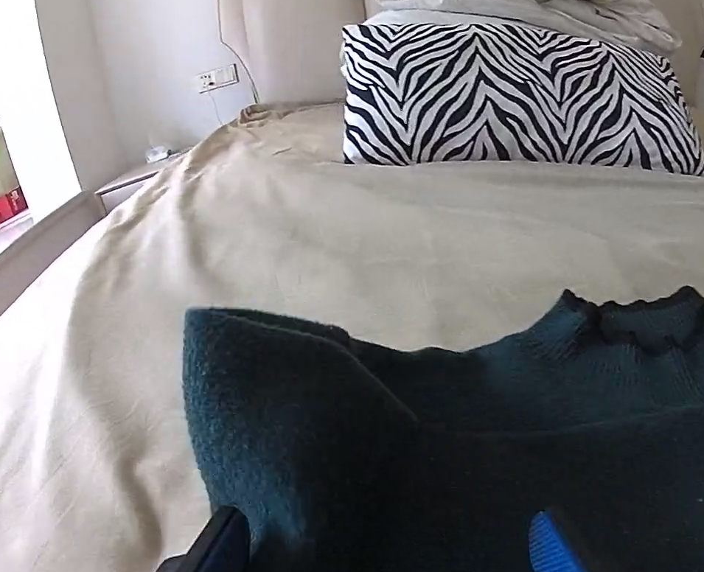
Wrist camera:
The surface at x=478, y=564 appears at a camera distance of 4.5 inches.
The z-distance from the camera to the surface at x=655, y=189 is 17.8 inches.
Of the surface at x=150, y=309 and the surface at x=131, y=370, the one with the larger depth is the surface at x=150, y=309.
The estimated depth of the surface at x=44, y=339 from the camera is 12.7 inches.
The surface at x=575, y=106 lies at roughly 22.7 inches from the camera.
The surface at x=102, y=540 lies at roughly 5.9 inches from the camera.
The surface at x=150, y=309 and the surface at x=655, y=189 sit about 21.7 inches from each other.
